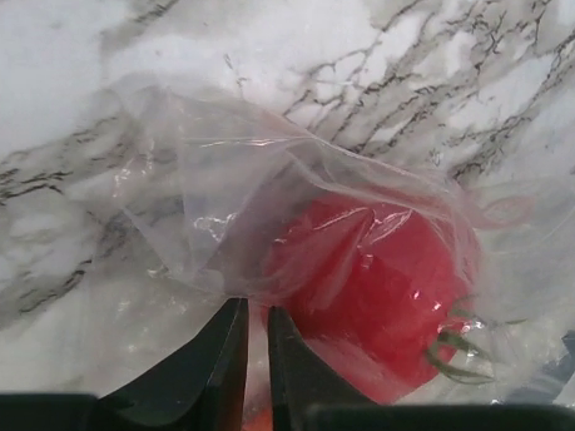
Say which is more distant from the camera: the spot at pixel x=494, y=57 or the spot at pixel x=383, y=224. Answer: The spot at pixel x=494, y=57, I'd say.
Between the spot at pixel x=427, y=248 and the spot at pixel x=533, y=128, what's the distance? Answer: 16.1 centimetres or so.
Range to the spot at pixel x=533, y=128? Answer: Its depth is about 27.0 centimetres.
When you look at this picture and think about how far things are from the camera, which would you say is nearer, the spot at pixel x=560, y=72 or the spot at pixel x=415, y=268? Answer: Going with the spot at pixel x=415, y=268.
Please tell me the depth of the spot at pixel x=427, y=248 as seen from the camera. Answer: The depth is 14.8 centimetres.
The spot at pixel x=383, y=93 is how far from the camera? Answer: Looks like 19.5 centimetres.
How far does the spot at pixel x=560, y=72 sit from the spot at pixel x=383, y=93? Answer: It's about 12.8 centimetres.
